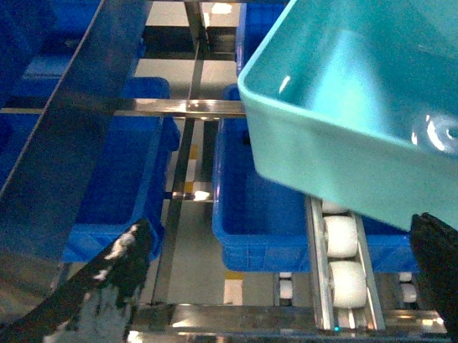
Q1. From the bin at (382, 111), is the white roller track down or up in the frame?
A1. down

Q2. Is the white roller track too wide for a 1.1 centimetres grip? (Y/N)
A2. Y

